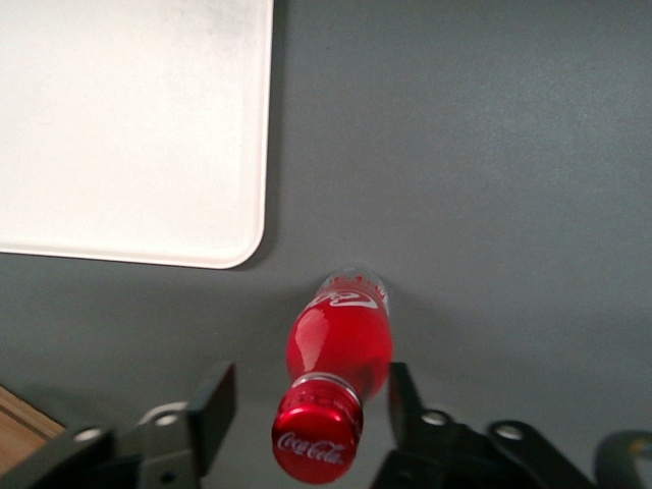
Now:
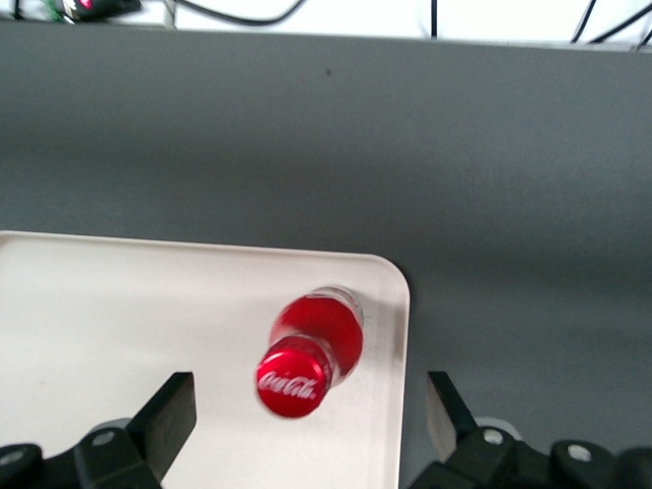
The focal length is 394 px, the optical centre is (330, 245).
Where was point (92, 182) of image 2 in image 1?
out of view
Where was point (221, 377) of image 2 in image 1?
[81, 56]
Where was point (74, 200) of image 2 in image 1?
out of view
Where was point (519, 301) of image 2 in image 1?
out of view
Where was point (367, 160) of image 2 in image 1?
out of view
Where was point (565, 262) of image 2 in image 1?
out of view
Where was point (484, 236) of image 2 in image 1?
out of view
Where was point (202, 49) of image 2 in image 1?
out of view
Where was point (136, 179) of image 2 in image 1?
out of view
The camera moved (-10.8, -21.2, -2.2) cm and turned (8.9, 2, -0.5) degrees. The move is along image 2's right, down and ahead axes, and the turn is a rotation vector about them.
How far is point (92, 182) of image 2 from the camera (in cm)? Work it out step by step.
In image 1: out of view, so can't triangulate
Estimated depth ~ 35.1 cm
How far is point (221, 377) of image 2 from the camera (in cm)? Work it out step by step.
In image 1: (81, 56)
Lens distortion: small
Without the rotation = (81, 56) rotated by (-8.9, -2, 0.5) degrees = (78, 121)
Disparity in y = 121 - 377 = -256 px
Pixels from centre = 121 - 245 = -124 px
Depth = (focal length * move down - pixels from centre * move ahead) / disparity = (394 * (-21.2) - (-124) * (-2.2)) / (-256) = (-8352.8 - 272.8) / (-256) = -8625.6 / (-256) = 33.7 cm
